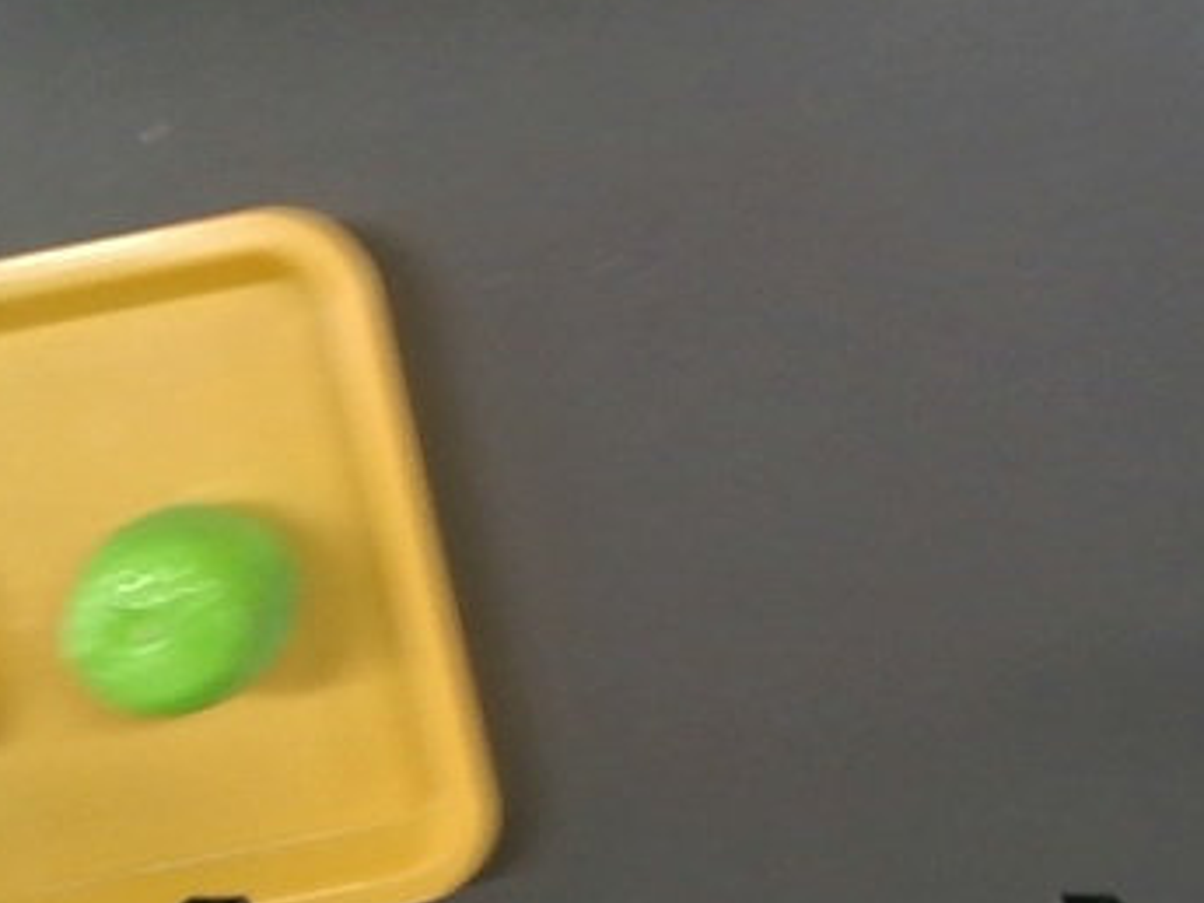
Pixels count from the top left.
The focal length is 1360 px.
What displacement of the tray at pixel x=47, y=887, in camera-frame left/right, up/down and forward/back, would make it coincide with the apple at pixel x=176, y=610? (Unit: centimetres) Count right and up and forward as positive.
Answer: [7.8, 11.5, -6.7]
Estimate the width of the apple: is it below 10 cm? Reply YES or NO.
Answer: YES.
